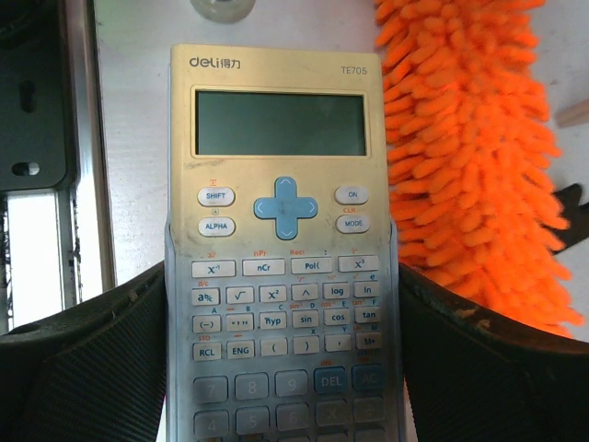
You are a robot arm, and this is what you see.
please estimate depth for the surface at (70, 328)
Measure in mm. about 72 millimeters
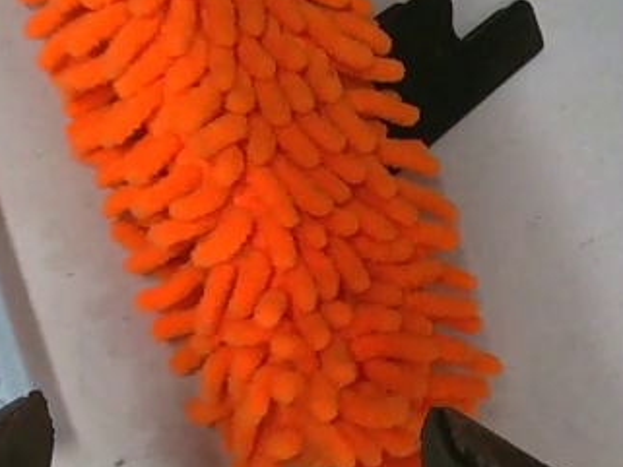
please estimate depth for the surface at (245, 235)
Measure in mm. about 203 millimeters
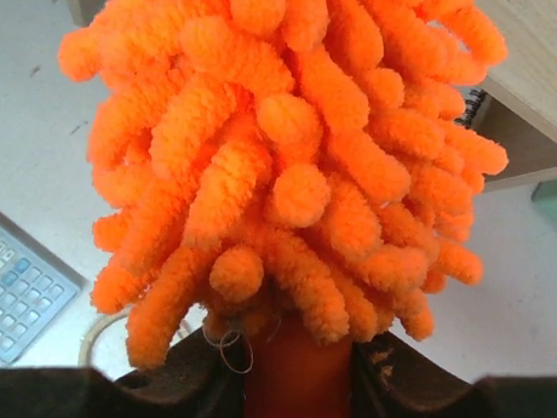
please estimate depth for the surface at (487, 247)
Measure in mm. about 514 millimeters
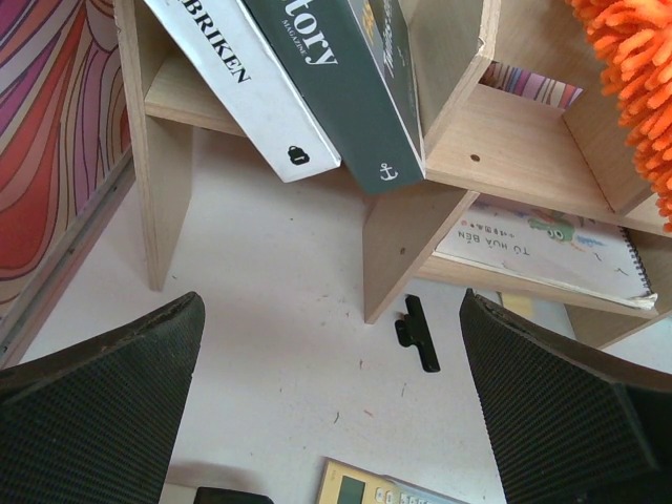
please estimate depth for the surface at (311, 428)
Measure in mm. about 415 millimeters
